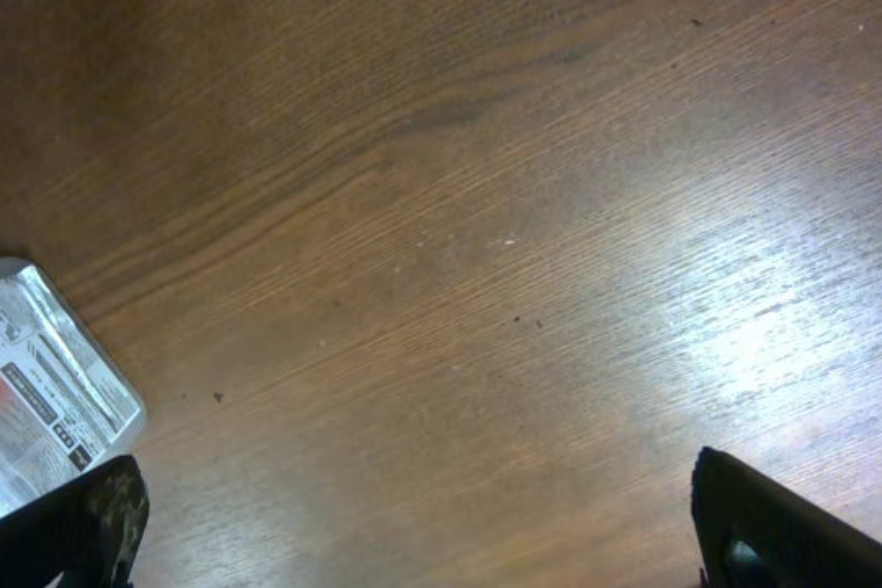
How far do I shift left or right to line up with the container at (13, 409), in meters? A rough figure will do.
left: 0.16m

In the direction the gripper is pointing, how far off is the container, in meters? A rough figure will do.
~0.10m

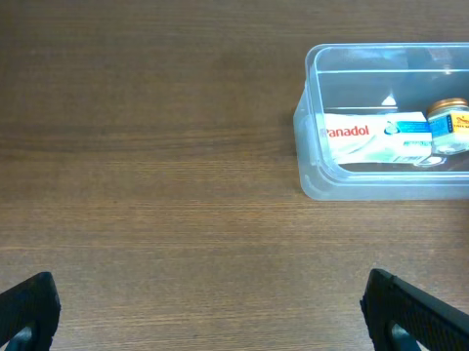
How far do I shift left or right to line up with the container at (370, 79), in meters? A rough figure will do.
right: 0.16m

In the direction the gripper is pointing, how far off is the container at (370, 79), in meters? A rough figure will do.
~0.27m

